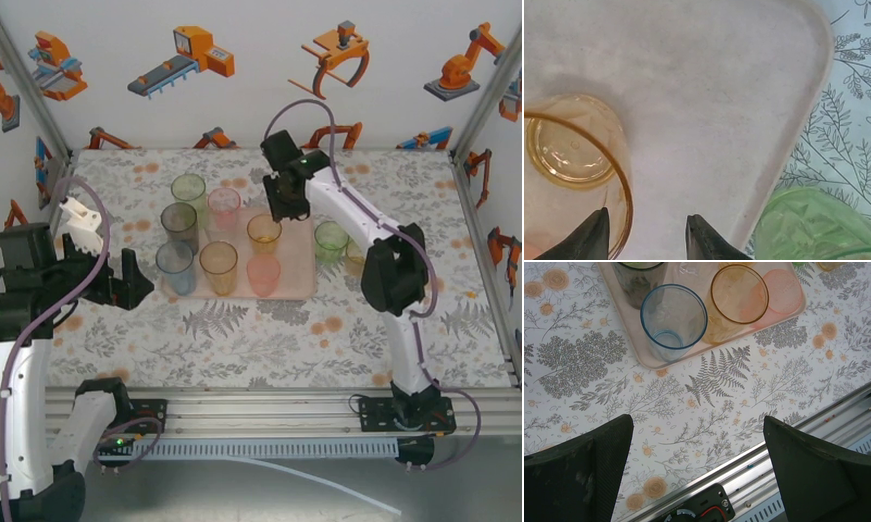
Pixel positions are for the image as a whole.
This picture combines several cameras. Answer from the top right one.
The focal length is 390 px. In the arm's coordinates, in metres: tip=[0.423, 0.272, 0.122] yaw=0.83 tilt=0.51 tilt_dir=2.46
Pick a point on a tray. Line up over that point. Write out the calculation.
Tray: pixel (709, 85)
Where the gripper would land: (655, 143)
Gap right in the image ~ 0.032 m
Gap up in the image ~ 0.037 m
Image right, in the arm's axes = (cos(yaw), sin(yaw)) = (cos(0.83), sin(0.83)) = (0.675, 0.738)
Image up, in the arm's axes = (-sin(yaw), cos(yaw)) = (-0.738, 0.675)
Move = gap right * image right + gap up * image up = 0.032 * (0.675, 0.738) + 0.037 * (-0.738, 0.675) = (-0.006, 0.049) m
Goal = tip + move = (0.423, 0.272) + (-0.006, 0.049) = (0.417, 0.321) m
Length of the move = sqrt((-0.006)**2 + 0.049**2) = 0.049 m
Lined up before moving (within 0.02 m)? 0.049 >= 0.02, so no
